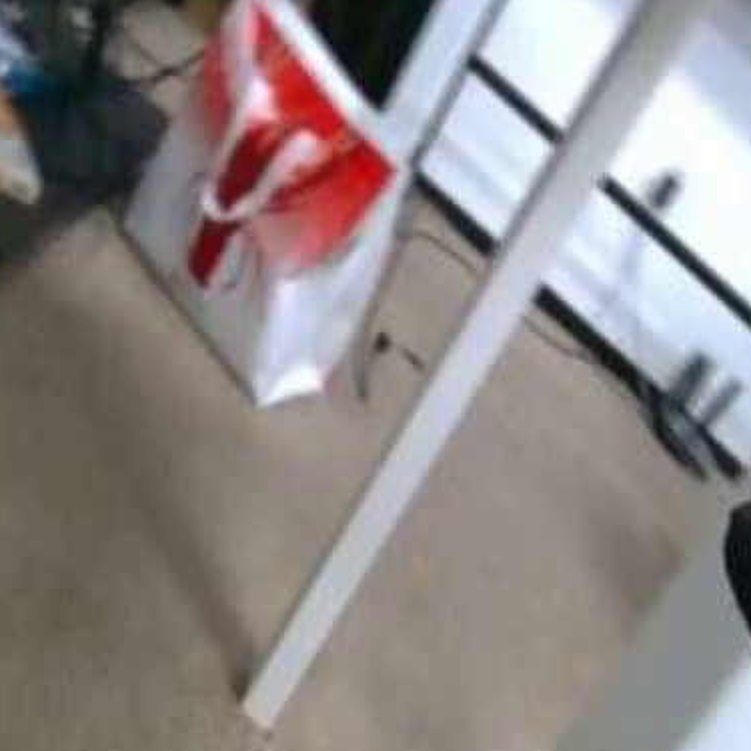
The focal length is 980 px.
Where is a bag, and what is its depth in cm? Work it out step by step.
Position in the image: (267, 203)
Edges: (165, 138), (390, 252)
Size in pixels = √((390 − 165)² + (252 − 138)²) = 252 px
Actual size ≈ 31.9 cm
Distance from the camera = focal length × actual size / size in pixels = 980 × 31.9 / 252 = 124.1 cm
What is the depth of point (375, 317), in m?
1.797
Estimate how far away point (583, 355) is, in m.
2.763
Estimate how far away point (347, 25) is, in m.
2.668
